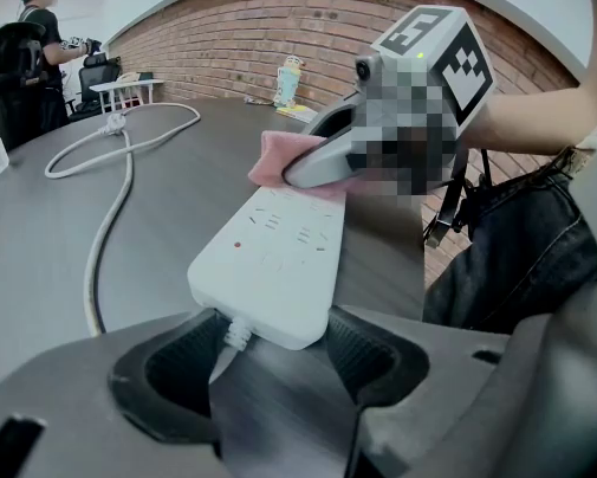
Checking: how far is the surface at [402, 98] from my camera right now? That's 9.9 cm.
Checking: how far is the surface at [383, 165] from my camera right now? That's 13.5 cm.
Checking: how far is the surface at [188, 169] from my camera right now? That's 19.2 cm.
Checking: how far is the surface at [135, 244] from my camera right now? That's 11.0 cm.
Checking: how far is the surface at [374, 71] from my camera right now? That's 10.7 cm.
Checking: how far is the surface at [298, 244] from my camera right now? That's 12.6 cm.
